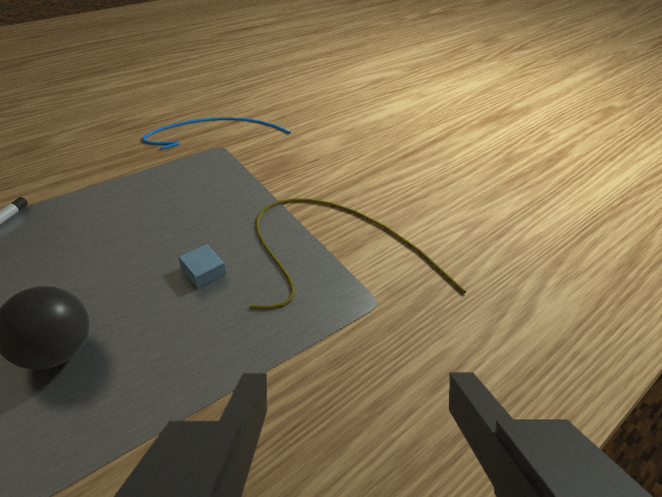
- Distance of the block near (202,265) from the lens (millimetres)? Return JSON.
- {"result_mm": 420}
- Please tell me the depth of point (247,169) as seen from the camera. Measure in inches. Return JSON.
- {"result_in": 22.1}
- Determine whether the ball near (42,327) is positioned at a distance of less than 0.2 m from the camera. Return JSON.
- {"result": false}
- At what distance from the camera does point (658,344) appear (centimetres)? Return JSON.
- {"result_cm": 40.0}
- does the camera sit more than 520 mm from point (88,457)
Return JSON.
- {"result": false}
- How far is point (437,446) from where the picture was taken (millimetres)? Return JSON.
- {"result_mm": 327}
